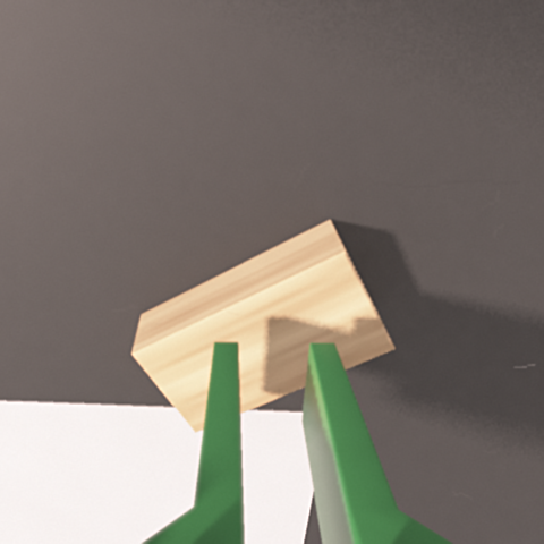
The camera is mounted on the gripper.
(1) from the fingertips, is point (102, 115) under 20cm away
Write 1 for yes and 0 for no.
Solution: 1
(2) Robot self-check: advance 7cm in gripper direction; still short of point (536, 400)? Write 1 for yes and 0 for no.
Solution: 0
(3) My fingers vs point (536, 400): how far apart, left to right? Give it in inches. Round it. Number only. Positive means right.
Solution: 3
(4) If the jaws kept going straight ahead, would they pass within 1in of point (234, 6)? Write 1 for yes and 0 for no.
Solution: 0
